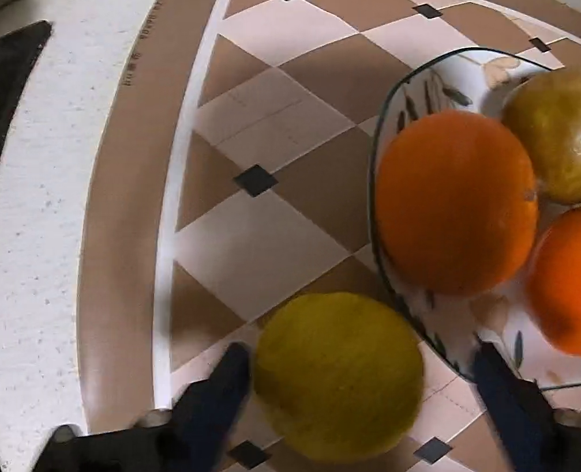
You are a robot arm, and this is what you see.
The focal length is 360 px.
Query: The spot at pixel column 289, row 191 — depth in cm?
Result: 15.2 centimeters from the camera.
Query: Is the separation between the yellow citrus fruit seen at column 337, row 375 and the camera under 20 centimeters? Return a boolean.
Result: true
Query: Which one's nearer, the brownish pomegranate seen at column 571, row 133 or the chequered mat seen at column 266, row 119?
Result: The brownish pomegranate, it seems.
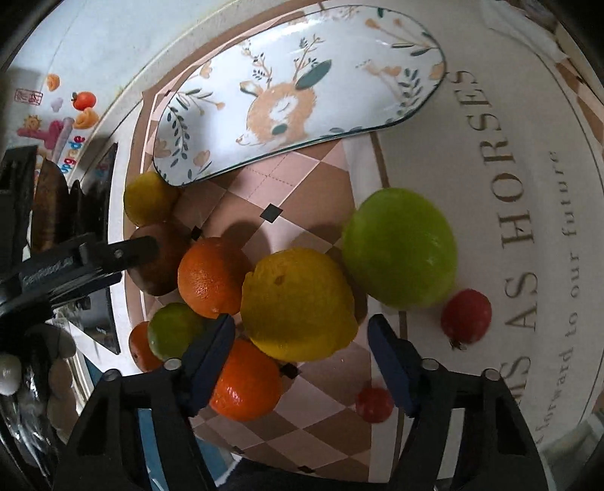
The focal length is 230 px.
Query: The yellow lemon seen at column 298, row 302 — depth in cm?
Result: 9.9 centimeters from the camera.
Query: Is the separation between the spot at pixel column 233, row 430 and the camera under 44 centimeters? Return a boolean.
Result: true
Query: Which one's nearer, the spot at pixel column 490, row 342 or the kiwi seen at column 159, row 272?
Result: The spot at pixel column 490, row 342, it seems.
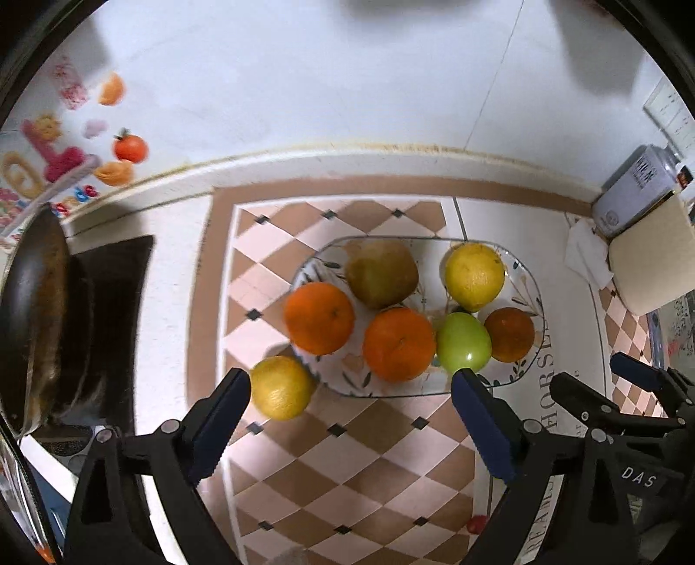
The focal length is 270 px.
Query: The dark orange seen at column 509, row 334 — depth in cm?
Result: 21.1 centimeters from the camera.
Query: Is the separation between the brownish apple seen at column 381, row 273 and the camera under 16 centimeters? Return a boolean.
Result: false
Query: Which one's nearer, the yellow fruit seen at column 282, row 387 or the spot at pixel column 153, row 292?
Result: The yellow fruit seen at column 282, row 387, it seems.
